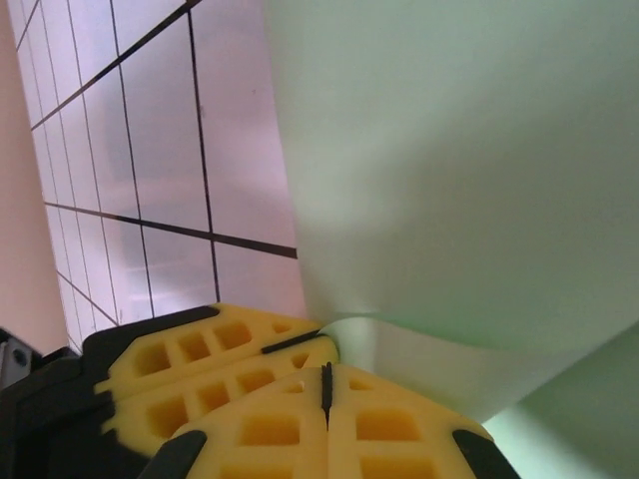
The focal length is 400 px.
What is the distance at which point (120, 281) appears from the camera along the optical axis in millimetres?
321

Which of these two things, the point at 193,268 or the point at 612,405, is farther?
the point at 193,268

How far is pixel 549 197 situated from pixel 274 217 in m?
0.09

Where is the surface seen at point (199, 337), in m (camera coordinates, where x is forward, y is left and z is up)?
(0.121, 0.037, -0.029)

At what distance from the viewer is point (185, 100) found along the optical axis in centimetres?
18.2

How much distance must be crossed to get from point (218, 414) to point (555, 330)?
6.8 centimetres

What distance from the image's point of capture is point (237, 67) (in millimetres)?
147

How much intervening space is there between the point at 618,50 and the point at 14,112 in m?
0.69

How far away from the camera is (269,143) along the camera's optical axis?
5.51 inches

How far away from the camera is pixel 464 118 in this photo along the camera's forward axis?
86 millimetres

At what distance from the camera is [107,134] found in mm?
282

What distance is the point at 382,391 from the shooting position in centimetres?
7.6

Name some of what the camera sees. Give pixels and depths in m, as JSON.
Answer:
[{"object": "paper", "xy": [469, 170], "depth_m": 0.087}]

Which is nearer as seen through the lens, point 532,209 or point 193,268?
point 532,209

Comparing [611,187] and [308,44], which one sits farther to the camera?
[308,44]

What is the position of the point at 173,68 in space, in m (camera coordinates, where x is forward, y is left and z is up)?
(0.186, 0.069, 0.083)

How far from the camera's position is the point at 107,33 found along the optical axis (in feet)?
0.81

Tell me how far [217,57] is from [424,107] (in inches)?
3.97
